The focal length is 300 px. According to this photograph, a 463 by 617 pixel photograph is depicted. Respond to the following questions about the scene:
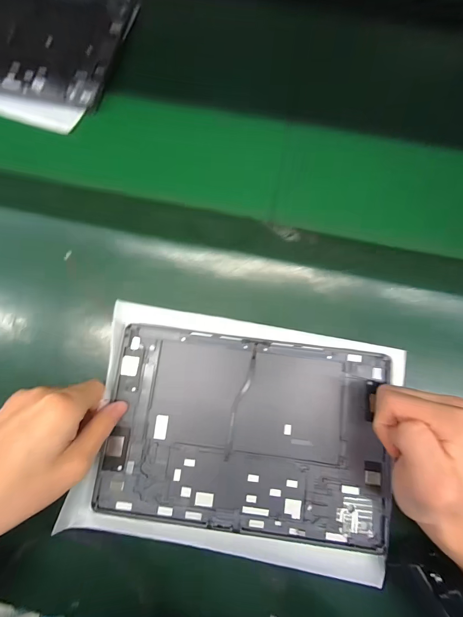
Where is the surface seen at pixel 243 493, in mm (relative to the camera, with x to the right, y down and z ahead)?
(10, 164, 266)

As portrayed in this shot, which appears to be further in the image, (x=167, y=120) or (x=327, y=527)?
(x=167, y=120)

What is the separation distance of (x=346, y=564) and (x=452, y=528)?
0.108 meters

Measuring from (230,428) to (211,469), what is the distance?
3.9cm

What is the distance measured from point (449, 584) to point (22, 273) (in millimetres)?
453

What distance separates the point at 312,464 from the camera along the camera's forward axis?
27.1 centimetres

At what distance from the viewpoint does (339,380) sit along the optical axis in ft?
0.929

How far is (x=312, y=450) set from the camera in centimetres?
27.3

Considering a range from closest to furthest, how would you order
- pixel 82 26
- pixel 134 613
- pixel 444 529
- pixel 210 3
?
1. pixel 444 529
2. pixel 134 613
3. pixel 82 26
4. pixel 210 3

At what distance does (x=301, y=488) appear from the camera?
0.267 metres

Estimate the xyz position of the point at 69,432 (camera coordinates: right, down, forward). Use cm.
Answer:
(-12.1, 9.2, 22.3)

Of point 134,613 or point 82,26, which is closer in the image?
point 134,613

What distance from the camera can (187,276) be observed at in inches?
12.14

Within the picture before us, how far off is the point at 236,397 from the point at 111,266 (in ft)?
0.601

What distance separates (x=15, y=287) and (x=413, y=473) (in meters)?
0.381

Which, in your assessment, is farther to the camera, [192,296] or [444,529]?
[192,296]

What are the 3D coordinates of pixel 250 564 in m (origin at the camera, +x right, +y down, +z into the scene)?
(0.017, 0.230, 0.270)

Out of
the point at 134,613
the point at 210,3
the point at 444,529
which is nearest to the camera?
the point at 444,529

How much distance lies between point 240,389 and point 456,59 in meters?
0.889

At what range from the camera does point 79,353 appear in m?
0.303

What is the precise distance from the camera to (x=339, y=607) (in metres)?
0.280

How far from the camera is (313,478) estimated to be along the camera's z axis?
268mm

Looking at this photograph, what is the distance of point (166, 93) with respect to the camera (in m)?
0.449
